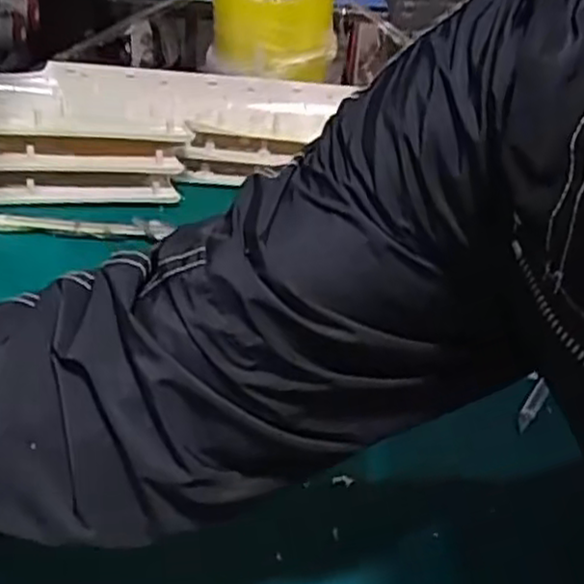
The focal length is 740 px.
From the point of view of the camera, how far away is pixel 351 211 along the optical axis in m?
0.275

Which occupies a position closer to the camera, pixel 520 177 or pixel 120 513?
pixel 520 177

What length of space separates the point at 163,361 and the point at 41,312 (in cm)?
8.6

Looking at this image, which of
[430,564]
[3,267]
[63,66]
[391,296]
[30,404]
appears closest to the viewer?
[391,296]

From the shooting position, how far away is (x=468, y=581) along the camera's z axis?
0.487 m

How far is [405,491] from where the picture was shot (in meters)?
0.542

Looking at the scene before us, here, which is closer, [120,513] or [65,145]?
[120,513]

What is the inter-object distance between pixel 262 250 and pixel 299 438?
0.090 metres

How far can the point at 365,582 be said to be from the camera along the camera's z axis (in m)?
0.482

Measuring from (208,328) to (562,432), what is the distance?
35.3 centimetres

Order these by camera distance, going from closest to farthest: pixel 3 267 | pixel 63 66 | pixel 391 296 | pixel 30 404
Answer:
pixel 391 296, pixel 30 404, pixel 3 267, pixel 63 66

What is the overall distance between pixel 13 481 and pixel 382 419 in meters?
0.165

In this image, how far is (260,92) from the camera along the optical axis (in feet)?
2.627

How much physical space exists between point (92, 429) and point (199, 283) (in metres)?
0.087

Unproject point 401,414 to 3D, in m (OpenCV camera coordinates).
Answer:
(0.049, 0.055, 0.332)

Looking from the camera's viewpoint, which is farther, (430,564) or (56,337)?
(430,564)

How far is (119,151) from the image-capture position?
2.499ft

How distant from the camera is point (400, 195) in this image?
26.8 cm

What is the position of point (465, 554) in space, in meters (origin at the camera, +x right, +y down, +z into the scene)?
(0.117, 0.177, 0.500)

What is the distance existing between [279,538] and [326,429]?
206 millimetres

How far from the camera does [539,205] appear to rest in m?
0.218

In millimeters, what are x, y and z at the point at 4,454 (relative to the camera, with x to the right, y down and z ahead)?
(-126, 71, 328)

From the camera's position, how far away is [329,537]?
19.85 inches
